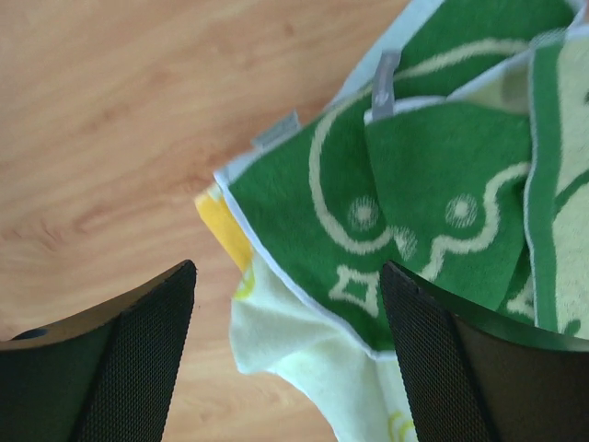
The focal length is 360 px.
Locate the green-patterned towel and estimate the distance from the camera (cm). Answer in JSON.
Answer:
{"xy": [433, 193], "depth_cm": 20.4}

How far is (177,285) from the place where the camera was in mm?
123

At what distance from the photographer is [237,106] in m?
0.271

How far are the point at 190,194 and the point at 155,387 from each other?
0.680 feet

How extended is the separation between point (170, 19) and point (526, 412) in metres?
0.320

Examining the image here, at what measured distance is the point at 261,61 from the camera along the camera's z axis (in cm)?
26.1

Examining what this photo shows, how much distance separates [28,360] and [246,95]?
243 millimetres

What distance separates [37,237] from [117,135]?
144 millimetres

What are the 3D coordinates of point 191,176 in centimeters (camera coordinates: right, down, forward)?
(-8.0, -3.5, 29.1)

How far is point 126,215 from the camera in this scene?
31.5 cm

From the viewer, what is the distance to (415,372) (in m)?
0.108

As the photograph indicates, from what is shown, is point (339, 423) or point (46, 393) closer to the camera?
point (46, 393)

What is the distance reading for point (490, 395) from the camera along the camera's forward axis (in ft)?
0.220

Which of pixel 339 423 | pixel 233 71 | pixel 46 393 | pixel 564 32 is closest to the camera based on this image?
pixel 46 393

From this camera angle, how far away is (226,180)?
242mm

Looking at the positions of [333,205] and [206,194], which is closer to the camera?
[333,205]

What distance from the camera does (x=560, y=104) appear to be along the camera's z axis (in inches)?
6.96

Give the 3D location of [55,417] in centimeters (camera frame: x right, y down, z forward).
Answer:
(-4.2, 3.6, 6.4)
